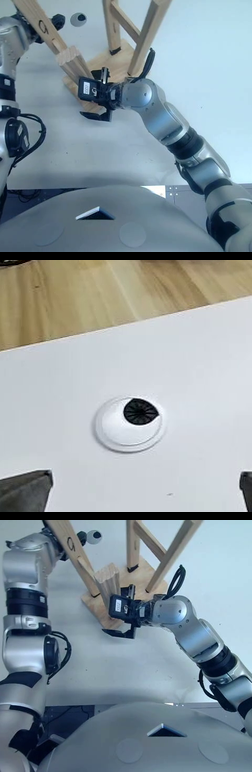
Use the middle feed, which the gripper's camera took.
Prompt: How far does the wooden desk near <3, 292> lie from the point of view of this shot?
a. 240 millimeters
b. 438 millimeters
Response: b

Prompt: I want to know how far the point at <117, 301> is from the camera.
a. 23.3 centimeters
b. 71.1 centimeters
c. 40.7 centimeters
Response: c

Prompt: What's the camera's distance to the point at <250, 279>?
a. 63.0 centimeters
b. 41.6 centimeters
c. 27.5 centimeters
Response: b

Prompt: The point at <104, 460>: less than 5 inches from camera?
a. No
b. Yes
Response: a

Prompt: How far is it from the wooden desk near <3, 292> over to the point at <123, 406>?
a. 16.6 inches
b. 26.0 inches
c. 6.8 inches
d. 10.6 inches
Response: d

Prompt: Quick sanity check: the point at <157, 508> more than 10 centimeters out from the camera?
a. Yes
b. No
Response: a

